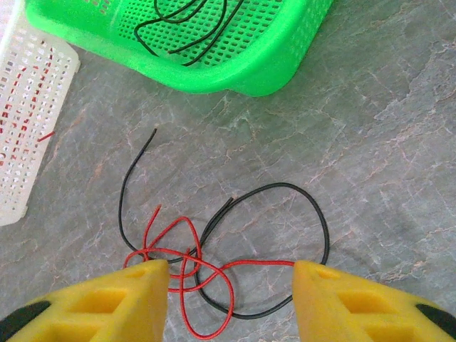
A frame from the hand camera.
By how much, and which way, is the green basket near column 257, row 55 off to the side of the gripper? Right 1.5 cm
Move the jaws to point at the white basket near column 38, row 63: how far each way? Left 25.6 cm and up 3.7 cm
how far do I still have to push forward to be even with the white basket near column 38, row 63 ~32.3 cm
Would a 6 cm advance of the TCP along its approach vector fall short of the green basket near column 257, row 55? Yes
